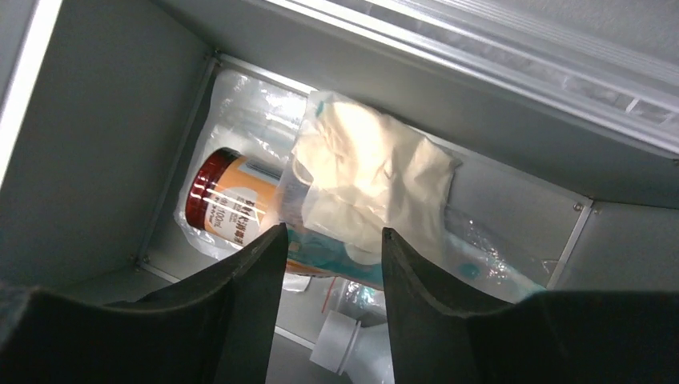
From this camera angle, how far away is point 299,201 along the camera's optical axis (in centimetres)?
15.8

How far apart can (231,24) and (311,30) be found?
50mm

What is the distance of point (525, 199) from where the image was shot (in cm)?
20.1

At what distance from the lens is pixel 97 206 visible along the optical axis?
0.565 feet

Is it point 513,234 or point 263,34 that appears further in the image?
point 513,234

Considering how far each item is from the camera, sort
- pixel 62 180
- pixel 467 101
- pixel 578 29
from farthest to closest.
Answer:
pixel 62 180
pixel 467 101
pixel 578 29

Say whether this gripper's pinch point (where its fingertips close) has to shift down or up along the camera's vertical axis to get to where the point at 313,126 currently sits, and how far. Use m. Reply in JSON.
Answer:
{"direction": "up", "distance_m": 0.050}

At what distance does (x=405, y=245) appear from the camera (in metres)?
0.119

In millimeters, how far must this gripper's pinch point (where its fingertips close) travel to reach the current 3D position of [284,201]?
28

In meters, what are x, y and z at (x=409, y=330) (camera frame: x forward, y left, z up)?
(0.081, -0.015, -0.033)

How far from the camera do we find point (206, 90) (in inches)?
8.41

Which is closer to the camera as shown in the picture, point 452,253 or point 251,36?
point 251,36

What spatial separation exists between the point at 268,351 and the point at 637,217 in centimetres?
17.2

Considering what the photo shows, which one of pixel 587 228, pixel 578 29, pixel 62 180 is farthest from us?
pixel 587 228

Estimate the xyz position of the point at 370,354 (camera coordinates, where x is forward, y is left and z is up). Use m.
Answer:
(0.177, -0.013, -0.084)

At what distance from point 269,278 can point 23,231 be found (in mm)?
106

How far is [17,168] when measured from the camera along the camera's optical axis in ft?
0.403

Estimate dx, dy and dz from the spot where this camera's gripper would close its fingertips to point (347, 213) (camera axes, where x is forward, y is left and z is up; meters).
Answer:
(0.005, -0.007, 0.009)

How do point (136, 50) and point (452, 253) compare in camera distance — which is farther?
point (452, 253)

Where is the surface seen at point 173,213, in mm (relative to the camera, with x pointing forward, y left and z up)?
(220, 110, -15)

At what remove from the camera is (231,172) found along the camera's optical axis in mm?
165

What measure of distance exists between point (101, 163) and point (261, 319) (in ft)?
0.389

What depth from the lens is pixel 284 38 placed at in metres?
0.131

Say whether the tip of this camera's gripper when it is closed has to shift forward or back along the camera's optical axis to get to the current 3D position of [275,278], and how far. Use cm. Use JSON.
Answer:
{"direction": "back", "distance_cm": 2.4}

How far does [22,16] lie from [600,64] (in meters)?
0.171

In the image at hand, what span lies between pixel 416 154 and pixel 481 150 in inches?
1.57

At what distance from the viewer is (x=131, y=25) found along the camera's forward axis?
0.149 metres
